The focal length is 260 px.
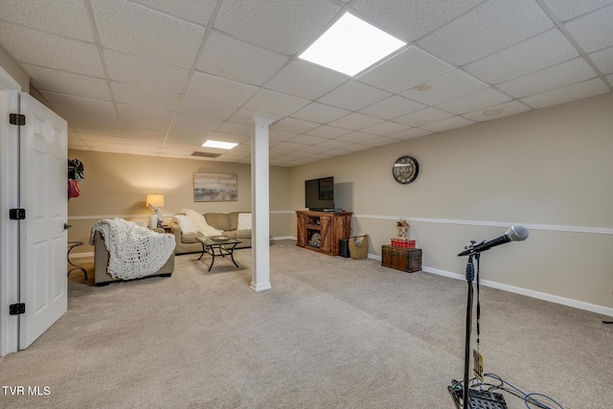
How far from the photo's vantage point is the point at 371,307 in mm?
2977

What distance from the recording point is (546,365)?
194 centimetres

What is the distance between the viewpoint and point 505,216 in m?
3.56

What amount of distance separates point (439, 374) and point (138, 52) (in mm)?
3237

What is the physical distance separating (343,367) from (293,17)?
7.87 feet

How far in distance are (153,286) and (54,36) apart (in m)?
3.04

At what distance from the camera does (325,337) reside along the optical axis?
7.63 feet

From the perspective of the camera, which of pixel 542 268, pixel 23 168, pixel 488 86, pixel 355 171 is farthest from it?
pixel 355 171

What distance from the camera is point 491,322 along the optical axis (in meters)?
2.62

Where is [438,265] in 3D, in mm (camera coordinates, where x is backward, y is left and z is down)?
(-4387, -2200, 1024)

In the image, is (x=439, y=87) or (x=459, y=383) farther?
(x=439, y=87)

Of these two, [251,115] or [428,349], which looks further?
[251,115]

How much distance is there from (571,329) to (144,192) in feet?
25.3

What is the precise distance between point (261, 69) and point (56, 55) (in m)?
1.58

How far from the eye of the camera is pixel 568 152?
306 cm

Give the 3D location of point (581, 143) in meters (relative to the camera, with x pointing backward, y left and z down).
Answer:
(-2.97, -3.11, -0.69)

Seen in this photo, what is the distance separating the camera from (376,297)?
3309 millimetres

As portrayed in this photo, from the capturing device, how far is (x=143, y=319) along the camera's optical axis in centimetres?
269

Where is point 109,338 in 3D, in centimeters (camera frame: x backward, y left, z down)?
(-231, 173, 118)

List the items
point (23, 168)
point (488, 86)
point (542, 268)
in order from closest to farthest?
point (23, 168) < point (488, 86) < point (542, 268)

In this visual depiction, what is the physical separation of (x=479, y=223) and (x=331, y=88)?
9.62 ft

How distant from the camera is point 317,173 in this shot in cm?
725

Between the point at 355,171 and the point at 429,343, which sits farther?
the point at 355,171
